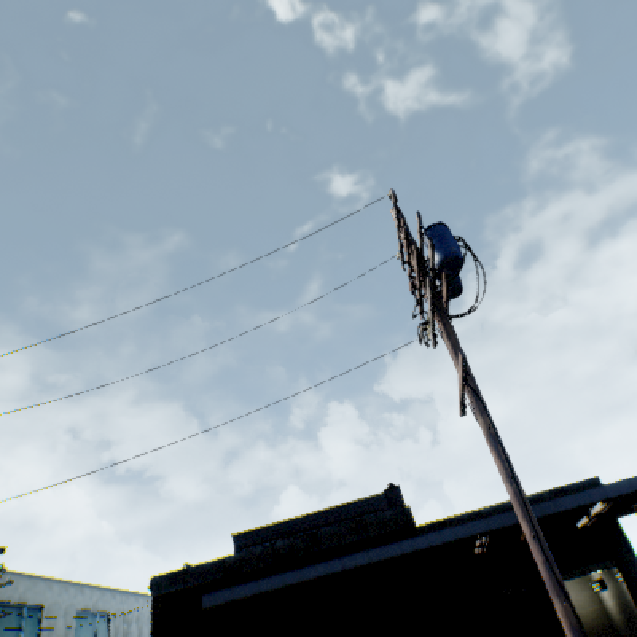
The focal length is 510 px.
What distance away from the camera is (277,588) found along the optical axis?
17.5 metres

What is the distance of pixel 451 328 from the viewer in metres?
8.51

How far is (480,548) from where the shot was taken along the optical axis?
66.1 feet

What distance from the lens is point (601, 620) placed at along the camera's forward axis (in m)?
25.9

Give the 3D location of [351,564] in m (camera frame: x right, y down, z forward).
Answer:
(1.09, 7.90, 17.40)

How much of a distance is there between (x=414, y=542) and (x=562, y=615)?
11.6 metres

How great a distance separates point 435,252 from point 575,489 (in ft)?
58.2

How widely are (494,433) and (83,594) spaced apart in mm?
31547

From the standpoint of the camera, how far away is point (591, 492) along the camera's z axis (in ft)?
55.5

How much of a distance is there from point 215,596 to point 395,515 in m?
6.67

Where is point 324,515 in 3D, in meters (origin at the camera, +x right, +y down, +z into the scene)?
(0.28, 8.38, 22.94)

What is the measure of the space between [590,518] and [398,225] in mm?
15765

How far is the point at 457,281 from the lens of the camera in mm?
9258

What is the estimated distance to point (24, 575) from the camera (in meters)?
26.7

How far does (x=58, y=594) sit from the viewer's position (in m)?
28.8

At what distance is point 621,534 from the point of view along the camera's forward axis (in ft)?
68.3

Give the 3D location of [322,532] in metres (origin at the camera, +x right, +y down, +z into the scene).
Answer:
(0.18, 7.68, 19.34)
